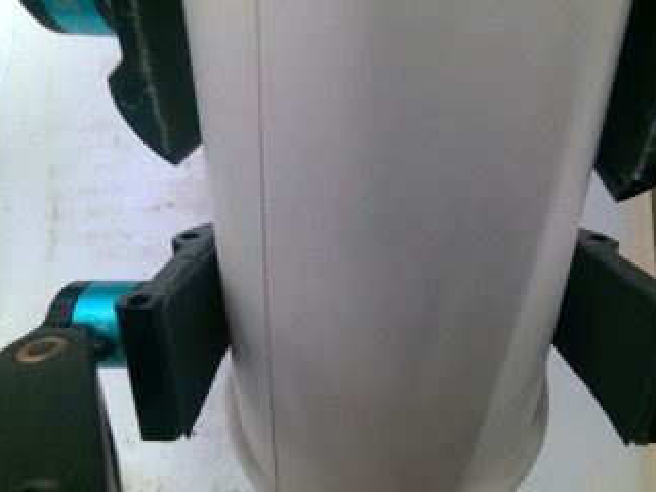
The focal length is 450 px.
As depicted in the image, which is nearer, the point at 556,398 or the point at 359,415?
the point at 359,415

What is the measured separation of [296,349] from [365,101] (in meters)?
0.036

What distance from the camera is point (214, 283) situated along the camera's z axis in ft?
0.266

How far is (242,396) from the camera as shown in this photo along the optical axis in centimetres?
8.2

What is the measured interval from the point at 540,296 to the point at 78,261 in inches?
8.58

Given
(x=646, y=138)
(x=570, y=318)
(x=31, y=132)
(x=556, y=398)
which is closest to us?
(x=646, y=138)

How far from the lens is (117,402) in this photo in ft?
0.676

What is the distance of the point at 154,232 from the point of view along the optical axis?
0.214 metres

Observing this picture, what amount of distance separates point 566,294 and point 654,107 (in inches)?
1.45

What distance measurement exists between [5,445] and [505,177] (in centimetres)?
5.9

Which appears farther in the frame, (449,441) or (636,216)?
(636,216)

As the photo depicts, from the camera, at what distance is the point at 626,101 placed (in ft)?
0.193

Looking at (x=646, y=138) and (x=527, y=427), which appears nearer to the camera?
(x=646, y=138)

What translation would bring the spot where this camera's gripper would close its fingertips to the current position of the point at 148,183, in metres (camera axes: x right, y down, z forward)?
(-0.101, -0.038, 0.106)

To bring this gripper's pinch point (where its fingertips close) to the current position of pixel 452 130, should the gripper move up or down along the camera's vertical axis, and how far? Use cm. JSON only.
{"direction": "up", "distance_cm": 2.0}

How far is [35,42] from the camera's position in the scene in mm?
245

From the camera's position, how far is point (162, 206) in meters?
0.216

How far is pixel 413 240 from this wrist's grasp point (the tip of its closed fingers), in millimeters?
60

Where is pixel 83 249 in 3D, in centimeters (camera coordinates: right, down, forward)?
(-11.9, 0.2, 22.1)

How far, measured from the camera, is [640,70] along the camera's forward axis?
2.33 inches

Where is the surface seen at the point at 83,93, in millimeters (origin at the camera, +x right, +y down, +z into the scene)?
(-126, -79, 234)

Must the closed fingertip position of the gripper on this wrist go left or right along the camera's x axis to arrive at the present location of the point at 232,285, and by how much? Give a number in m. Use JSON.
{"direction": "left", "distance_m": 0.030}

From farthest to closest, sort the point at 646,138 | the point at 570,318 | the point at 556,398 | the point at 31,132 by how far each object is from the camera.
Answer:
the point at 31,132, the point at 556,398, the point at 570,318, the point at 646,138

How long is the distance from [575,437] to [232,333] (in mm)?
156

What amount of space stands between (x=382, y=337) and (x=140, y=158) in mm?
198

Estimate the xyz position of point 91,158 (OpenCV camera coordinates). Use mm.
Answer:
(-118, -44, 227)

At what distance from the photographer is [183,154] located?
0.076 meters
